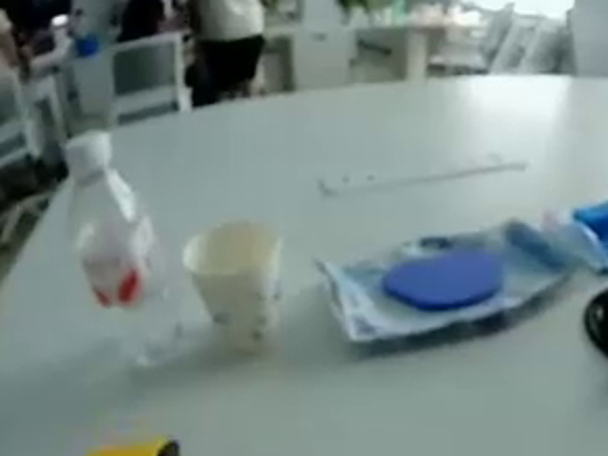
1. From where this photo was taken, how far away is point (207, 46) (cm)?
251.0
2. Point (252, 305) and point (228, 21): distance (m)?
2.498
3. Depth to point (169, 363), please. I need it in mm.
329
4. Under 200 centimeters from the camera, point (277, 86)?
No.
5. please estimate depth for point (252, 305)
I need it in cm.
30.1
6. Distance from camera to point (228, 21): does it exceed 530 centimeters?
No.
